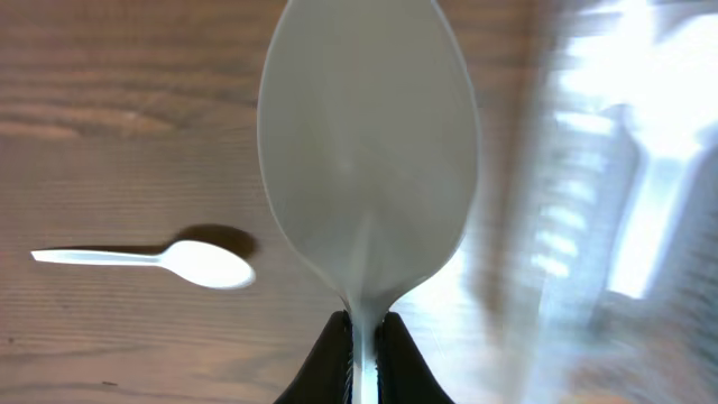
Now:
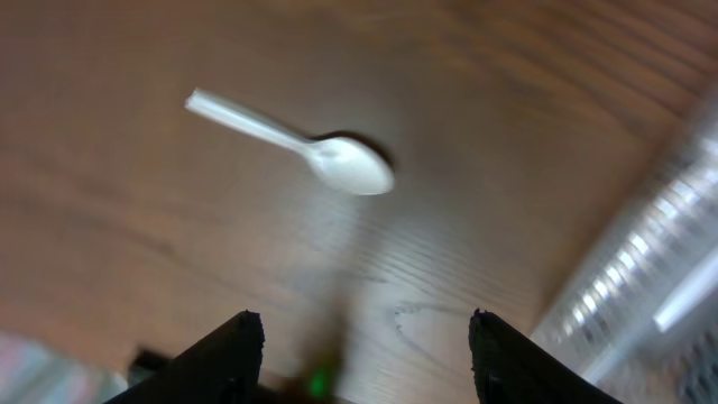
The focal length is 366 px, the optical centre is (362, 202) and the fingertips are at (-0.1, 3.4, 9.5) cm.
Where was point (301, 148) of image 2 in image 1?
[156, 262]
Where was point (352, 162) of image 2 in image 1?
[205, 264]
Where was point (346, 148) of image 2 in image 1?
[191, 253]
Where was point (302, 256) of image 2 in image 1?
[225, 352]
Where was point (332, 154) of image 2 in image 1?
[181, 259]
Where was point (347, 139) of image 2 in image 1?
[186, 242]
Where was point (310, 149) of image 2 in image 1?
[163, 261]
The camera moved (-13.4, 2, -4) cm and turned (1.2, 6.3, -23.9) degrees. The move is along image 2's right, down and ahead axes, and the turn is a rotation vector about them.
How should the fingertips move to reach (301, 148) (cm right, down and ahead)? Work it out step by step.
Match in image 1: (156, 262)
Lens distortion: small
Corrected for the turn = (156, 262) rotated by (-1.2, -6.3, 23.9) degrees = (91, 170)
Shift in x = 91 - 301 = -210 px
Pixels from centre = 91 - 362 = -271 px
Depth = (focal length * move right - pixels from centre * move ahead) / shift = (366 * (-13.4) - (-271) * (-4)) / (-210) = (-4904.4 - 1084) / (-210) = -5988.4 / (-210) = 28.5 cm
Right of the camera = (x - centre x) * depth / focal length = (301 - 362) * 28.5 / 366 = -4.8 cm
Down from the camera = (y - centre y) * depth / focal length = (148 - 202) * 28.5 / 366 = -4.2 cm
From the fingertips = (right, down, depth) - fingertips = (-4.8, -4.2, 28.5) - (-0.1, 3.4, 9.5) = (-4.7, -7.6, 19.0) cm
Between the fingers? no
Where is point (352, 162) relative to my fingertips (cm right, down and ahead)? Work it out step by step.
Match in image 1: (205, 264)
Lens distortion: small
Corrected for the turn = (205, 264) rotated by (-1.2, -6.3, 23.9) degrees = (141, 194)
Shift in x = 141 - 352 = -211 px
Pixels from centre = 141 - 362 = -221 px
Depth = (focal length * move right - pixels from centre * move ahead) / shift = (366 * (-13.4) - (-221) * (-4)) / (-211) = (-4904.4 - 884) / (-211) = -5788.4 / (-211) = 27.4 cm
Right of the camera = (x - centre x) * depth / focal length = (352 - 362) * 27.4 / 366 = -0.7 cm
Down from the camera = (y - centre y) * depth / focal length = (162 - 202) * 27.4 / 366 = -3.0 cm
From the fingertips = (right, down, depth) - fingertips = (-0.7, -3.0, 27.4) - (-0.1, 3.4, 9.5) = (-0.6, -6.4, 17.9) cm
Between the fingers? no
